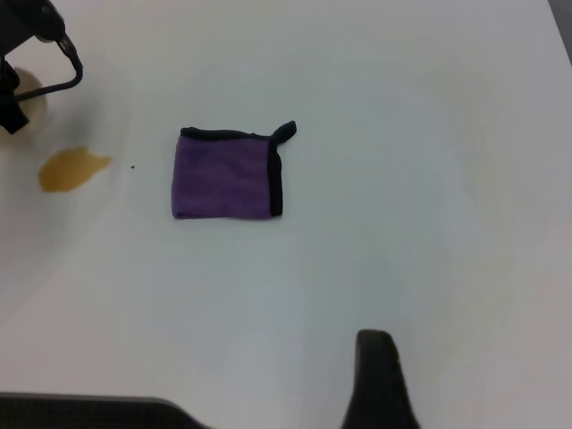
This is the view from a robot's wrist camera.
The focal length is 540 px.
At what distance from the camera does the point at (127, 348) appear?
1. 76.3cm
2. 48.2cm
3. 120.6cm
2. 48.2cm

please estimate depth for the point at (235, 412)
1. 45.3cm
2. 77.2cm
1. 45.3cm

What's the distance from my viewpoint to the point at (234, 218)?
1. 37.6cm
2. 120.4cm
3. 55.4cm
4. 81.7cm
3. 55.4cm

How far away from the viewer does the point at (244, 399) sit?
1. 45.9cm
2. 89.4cm
3. 23.5cm
1. 45.9cm

distance from the point at (301, 117) to the point at (127, 348)?
1. 18.4cm
2. 6.2cm
3. 10.7cm
4. 31.7cm
4. 31.7cm

is the point at (308, 305) closer than 30cm to the camera
1. No
2. Yes
1. No

Please tell me the depth of the point at (190, 264) as seen from the camera.
1. 29.2cm
2. 52.7cm
3. 171.6cm
4. 95.1cm
2. 52.7cm

